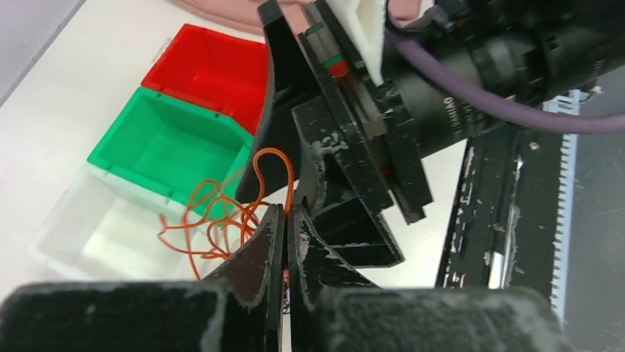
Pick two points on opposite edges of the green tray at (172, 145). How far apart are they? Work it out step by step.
Actual size ≈ 12.0 cm
Opposite edges: (154, 191), (191, 104)
Size in pixels = √((191 − 154)² + (191 − 104)²) = 95 px
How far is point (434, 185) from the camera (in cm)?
49.4
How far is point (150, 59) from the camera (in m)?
0.628
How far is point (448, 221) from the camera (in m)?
0.472
